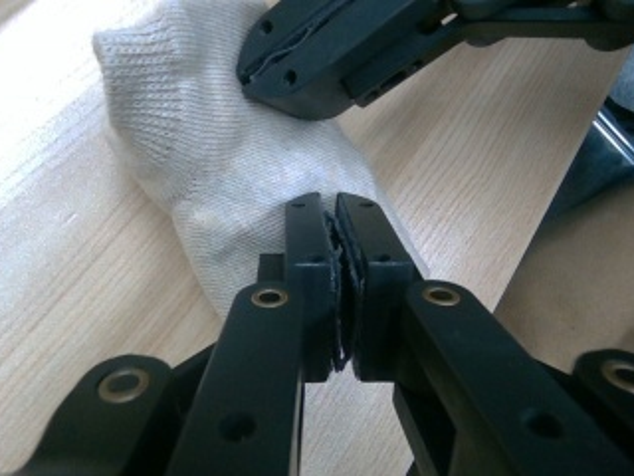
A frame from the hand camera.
The camera sees the spot at pixel 56,60 at a depth of 11.3 centimetres.
Judging by eye, the white sock located at 214,169 is 9.1 centimetres from the camera.
Comparing the spot at pixel 165,173 and the spot at pixel 575,229, the more distant object is the spot at pixel 575,229.
Relative to the camera, the spot at pixel 312,246 sits at a depth of 7.4 centimetres.
The spot at pixel 312,137 appears at a camera distance of 9.9 centimetres.
Taking the spot at pixel 36,96 as the reference, the spot at pixel 595,296 is farther away by 7.6 centimetres.
